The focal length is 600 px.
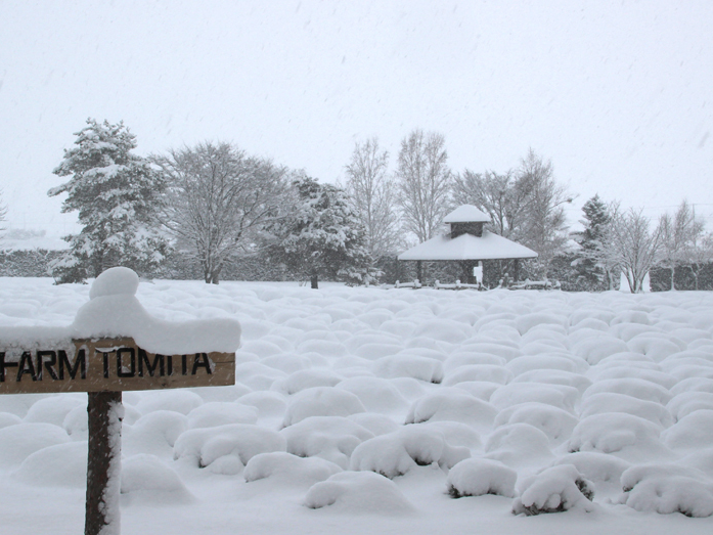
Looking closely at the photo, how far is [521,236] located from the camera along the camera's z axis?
3340cm

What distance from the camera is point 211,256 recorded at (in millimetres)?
23978

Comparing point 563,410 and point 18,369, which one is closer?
point 18,369

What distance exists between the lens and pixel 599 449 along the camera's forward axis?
420 cm

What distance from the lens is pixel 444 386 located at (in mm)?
5965

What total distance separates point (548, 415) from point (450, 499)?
1.51 metres

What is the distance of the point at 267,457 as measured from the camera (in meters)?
3.77

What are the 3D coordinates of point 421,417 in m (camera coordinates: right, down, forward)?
(0.53, 1.22, 4.89)

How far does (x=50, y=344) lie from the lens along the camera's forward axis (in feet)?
6.87

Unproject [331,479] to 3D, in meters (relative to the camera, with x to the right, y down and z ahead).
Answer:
(-0.14, 1.20, 3.41)

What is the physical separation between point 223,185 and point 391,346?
18.5m

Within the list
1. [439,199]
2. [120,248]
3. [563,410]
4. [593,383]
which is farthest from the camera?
[439,199]

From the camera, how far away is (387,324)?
28.9 feet

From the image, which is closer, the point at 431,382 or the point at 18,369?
the point at 18,369

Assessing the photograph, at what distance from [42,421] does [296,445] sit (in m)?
2.20

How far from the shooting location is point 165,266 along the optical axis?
85.9ft

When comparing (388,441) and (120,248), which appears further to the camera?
(120,248)

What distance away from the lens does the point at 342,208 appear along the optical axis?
88.1ft

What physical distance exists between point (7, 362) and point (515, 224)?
33.2 metres

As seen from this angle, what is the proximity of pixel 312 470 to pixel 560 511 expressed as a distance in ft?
4.76

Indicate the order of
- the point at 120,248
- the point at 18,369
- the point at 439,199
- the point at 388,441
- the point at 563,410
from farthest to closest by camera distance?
1. the point at 439,199
2. the point at 120,248
3. the point at 563,410
4. the point at 388,441
5. the point at 18,369

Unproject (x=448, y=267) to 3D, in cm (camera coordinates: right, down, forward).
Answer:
(473, 0, 3092)

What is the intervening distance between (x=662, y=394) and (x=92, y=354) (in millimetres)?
5000
